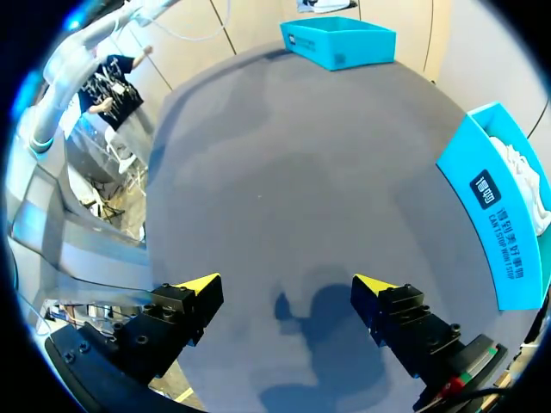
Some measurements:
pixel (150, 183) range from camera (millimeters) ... 404
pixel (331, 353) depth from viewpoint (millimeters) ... 198
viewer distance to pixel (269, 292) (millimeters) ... 251
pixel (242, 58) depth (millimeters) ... 607
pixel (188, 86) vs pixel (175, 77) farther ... pixel (175, 77)
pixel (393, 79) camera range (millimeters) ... 373
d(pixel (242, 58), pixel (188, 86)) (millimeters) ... 293
